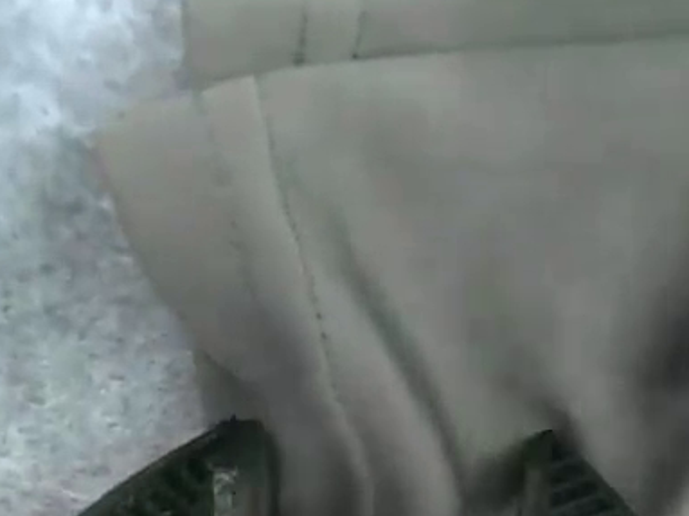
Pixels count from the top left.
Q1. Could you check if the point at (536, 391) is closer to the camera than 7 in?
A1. Yes

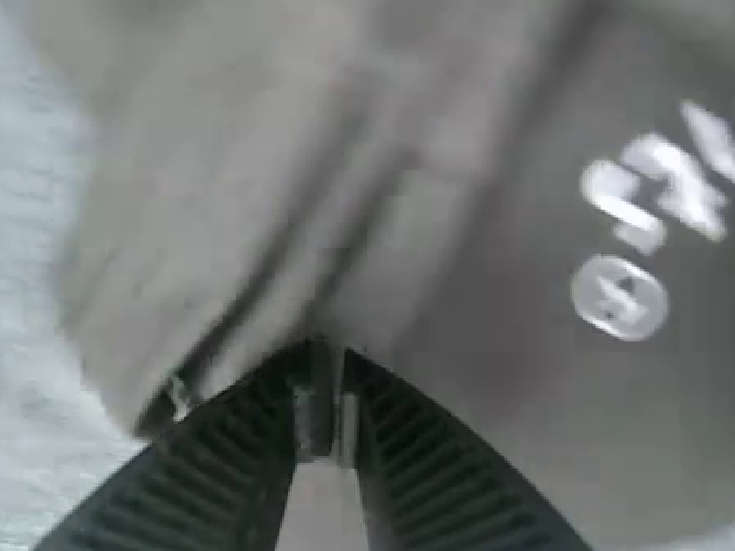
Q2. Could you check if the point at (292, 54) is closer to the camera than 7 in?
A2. Yes

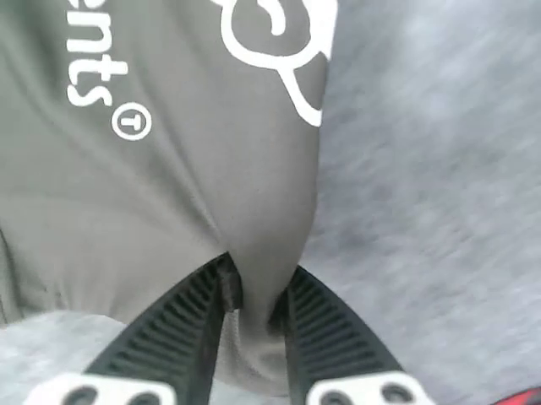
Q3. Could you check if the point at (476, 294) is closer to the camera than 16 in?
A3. Yes

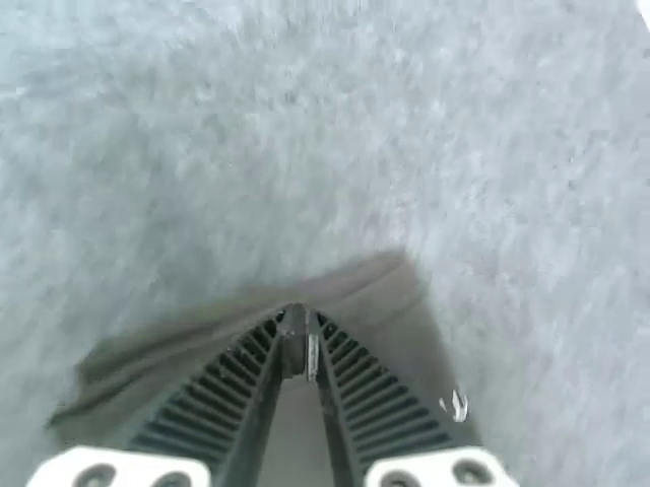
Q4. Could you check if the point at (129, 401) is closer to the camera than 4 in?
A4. No

